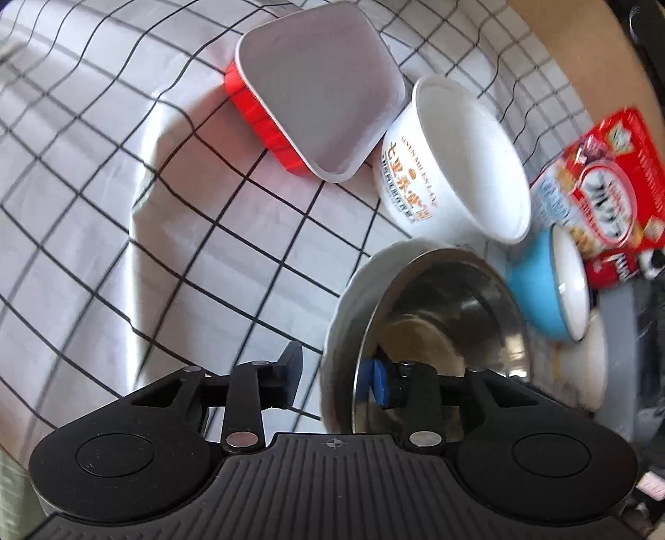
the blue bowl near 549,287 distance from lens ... 251 millimeters
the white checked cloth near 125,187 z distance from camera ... 147 millimeters
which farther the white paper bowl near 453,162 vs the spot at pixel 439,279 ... the white paper bowl near 453,162
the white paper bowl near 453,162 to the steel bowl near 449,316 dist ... 150 millimeters
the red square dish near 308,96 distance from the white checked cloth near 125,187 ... 126 millimeters
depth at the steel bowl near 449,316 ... 200 millimeters
